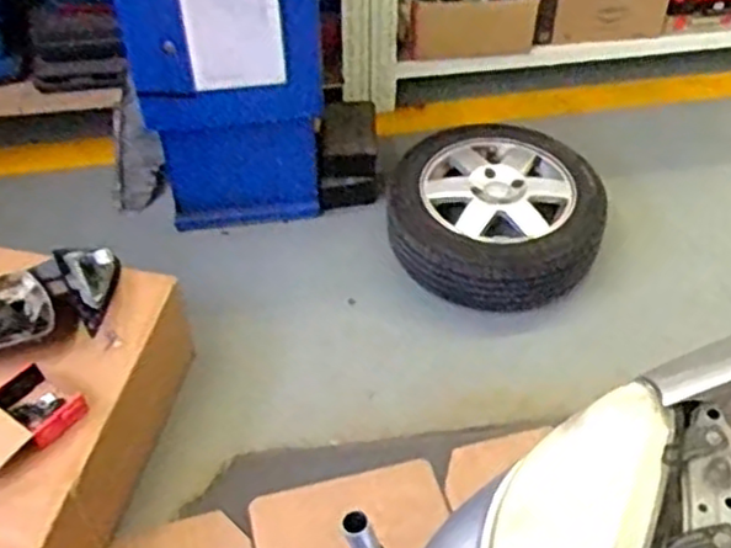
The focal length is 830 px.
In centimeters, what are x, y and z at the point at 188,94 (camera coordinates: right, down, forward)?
(-42.8, -43.8, 205.1)

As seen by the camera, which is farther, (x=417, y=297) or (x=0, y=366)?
(x=417, y=297)

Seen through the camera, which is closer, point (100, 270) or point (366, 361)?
point (100, 270)

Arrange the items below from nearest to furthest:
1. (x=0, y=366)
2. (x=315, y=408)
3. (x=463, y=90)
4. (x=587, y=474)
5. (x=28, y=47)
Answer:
(x=587, y=474), (x=0, y=366), (x=315, y=408), (x=28, y=47), (x=463, y=90)

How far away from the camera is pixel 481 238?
2.103 metres

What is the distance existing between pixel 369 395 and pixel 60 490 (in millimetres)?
774

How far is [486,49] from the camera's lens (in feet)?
8.547

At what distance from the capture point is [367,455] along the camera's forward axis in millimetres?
1862

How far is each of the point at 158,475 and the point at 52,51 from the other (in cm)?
118.9

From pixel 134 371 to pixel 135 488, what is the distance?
0.267 m

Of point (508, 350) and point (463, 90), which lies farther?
point (463, 90)

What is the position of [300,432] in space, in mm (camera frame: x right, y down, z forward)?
(-146, 364, 1923)

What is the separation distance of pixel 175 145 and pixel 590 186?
1097 millimetres

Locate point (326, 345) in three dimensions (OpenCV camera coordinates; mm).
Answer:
(-97, 182, 2131)

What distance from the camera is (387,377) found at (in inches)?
80.41

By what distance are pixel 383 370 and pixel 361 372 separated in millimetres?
56

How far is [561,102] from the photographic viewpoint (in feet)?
8.686

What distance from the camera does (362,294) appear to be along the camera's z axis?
2.175m

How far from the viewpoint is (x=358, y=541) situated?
101.2 cm

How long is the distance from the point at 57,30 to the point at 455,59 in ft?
3.825

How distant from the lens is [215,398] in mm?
1991

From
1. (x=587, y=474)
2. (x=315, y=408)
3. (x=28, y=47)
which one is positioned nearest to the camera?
(x=587, y=474)

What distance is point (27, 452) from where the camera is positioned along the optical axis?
150.7 centimetres
